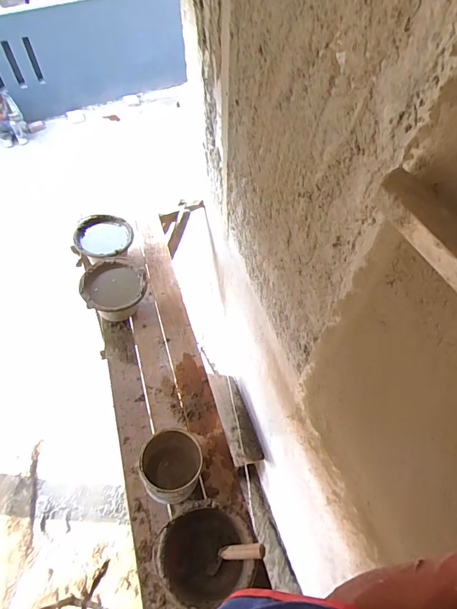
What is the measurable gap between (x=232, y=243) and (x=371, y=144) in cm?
111.7

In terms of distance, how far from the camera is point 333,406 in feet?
3.863

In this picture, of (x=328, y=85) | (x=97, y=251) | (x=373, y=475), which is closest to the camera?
(x=328, y=85)

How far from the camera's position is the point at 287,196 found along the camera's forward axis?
3.646 ft

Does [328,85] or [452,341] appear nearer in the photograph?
[452,341]

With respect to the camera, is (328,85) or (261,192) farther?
(261,192)

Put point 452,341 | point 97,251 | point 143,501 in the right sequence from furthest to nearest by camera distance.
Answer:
point 97,251 → point 143,501 → point 452,341

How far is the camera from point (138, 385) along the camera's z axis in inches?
56.38

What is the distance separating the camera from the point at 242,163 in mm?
1362

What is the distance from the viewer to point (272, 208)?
1230 millimetres

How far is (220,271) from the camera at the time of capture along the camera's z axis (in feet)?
7.383

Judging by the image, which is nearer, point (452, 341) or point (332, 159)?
point (452, 341)

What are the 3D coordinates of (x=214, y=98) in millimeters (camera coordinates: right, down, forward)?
(-52, -788, 1485)

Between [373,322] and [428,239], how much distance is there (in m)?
0.351

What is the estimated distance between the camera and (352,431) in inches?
43.78

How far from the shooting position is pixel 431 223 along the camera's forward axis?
0.505 metres

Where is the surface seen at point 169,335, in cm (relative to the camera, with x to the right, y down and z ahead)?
(-23.7, 12.7, 156.8)

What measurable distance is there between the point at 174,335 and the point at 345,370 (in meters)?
0.727

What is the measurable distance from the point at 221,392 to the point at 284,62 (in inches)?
73.33

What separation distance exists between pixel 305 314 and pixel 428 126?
2.415 ft

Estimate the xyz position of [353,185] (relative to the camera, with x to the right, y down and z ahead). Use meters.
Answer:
(0.251, -0.239, 0.781)

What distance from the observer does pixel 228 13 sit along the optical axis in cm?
109.7

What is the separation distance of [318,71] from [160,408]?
1135 millimetres
